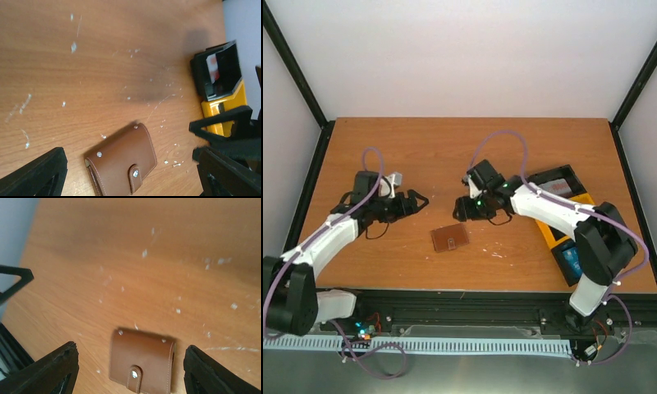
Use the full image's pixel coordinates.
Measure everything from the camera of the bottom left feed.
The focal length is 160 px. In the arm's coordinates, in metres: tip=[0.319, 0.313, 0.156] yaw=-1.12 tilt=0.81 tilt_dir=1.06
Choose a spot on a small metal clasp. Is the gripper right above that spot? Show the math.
Small metal clasp: pixel (134, 374)
Where the gripper would land: (187, 332)
Error right in the picture: about -0.073 m
Error up in the picture: about -0.060 m
Picture right, in the arm's axes = (cos(yaw), sin(yaw)) = (cos(-1.12), sin(-1.12)) = (0.436, -0.900)
Picture up, in the arm's axes = (-sin(yaw), cos(yaw)) = (0.900, 0.436)
Move = error right * picture right + error up * picture up = -0.073 * (0.436, -0.900) + (-0.060) * (0.900, 0.436) = (-0.086, 0.040) m
Target = tip + move = (0.319, 0.313) + (-0.086, 0.040) = (0.233, 0.353) m
Length of the move = sqrt((-0.086)^2 + 0.040^2) = 0.095 m
Lined up (within 0.02 m)? 0.095 >= 0.02, so no
